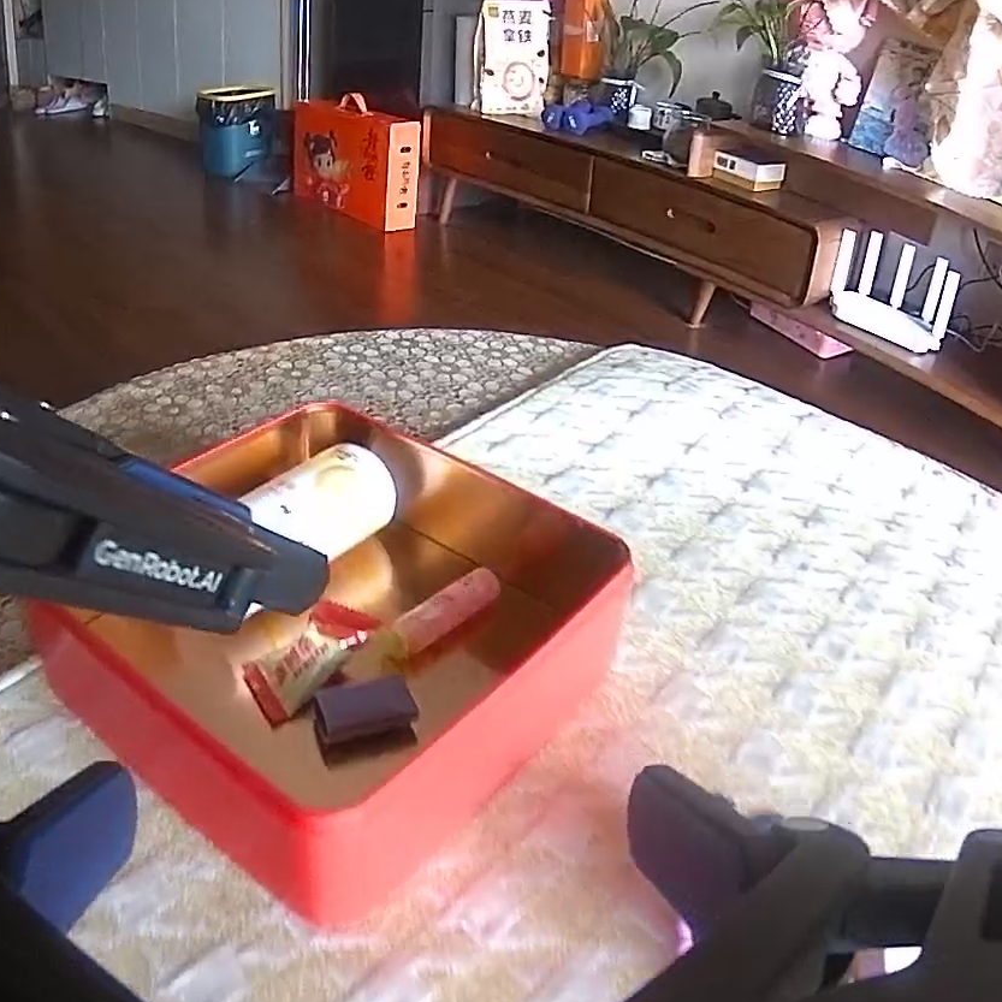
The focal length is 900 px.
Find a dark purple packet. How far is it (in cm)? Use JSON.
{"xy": [362, 709], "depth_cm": 33.7}
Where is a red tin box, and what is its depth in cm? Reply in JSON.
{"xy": [467, 806], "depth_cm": 31.0}
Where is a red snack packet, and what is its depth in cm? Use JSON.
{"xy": [301, 666], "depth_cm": 34.9}
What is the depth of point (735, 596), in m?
0.425
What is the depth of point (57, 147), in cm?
335.1
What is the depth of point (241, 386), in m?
0.590
